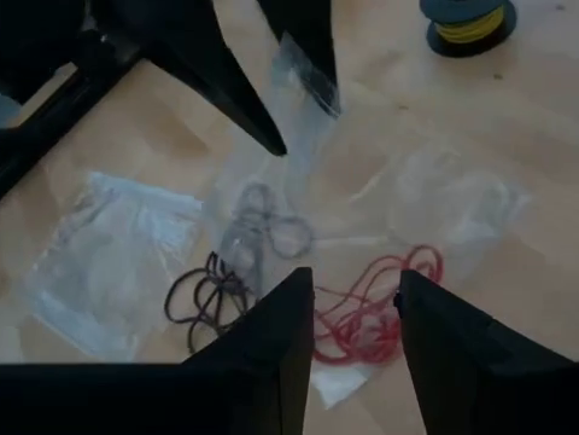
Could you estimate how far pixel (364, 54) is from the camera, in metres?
0.345 m
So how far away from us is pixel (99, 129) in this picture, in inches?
19.8 in
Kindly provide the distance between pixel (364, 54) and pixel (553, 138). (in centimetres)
17.6 cm
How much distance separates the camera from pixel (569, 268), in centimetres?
19.6 cm
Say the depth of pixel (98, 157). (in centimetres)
47.3 cm
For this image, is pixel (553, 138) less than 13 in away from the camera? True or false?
True
